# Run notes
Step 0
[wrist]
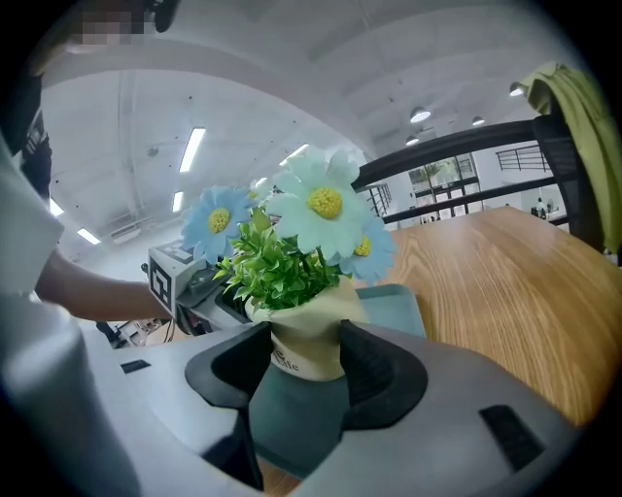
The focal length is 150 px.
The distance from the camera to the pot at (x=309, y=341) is 0.1 metres.
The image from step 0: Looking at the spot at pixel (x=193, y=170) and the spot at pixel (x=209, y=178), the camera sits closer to the spot at pixel (x=193, y=170).
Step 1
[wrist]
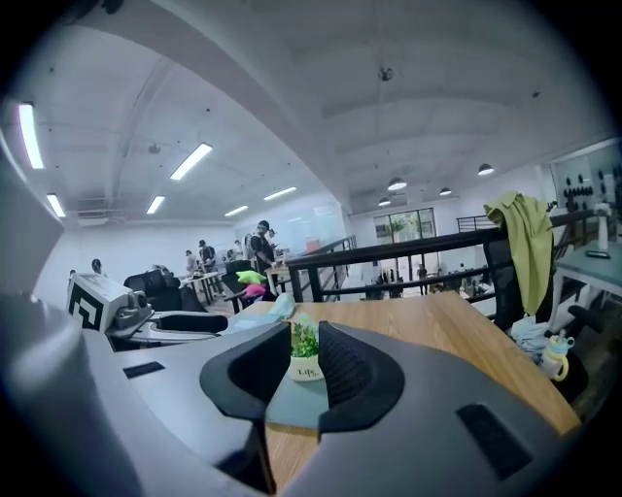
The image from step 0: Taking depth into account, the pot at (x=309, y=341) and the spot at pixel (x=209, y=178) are 6.0 metres apart.
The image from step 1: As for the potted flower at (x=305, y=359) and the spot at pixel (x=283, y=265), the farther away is the spot at pixel (x=283, y=265).
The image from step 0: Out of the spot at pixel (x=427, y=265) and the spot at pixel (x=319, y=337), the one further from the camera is the spot at pixel (x=427, y=265).
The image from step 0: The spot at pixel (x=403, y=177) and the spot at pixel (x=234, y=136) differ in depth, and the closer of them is the spot at pixel (x=234, y=136).
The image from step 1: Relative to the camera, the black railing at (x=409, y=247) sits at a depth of 0.7 metres.
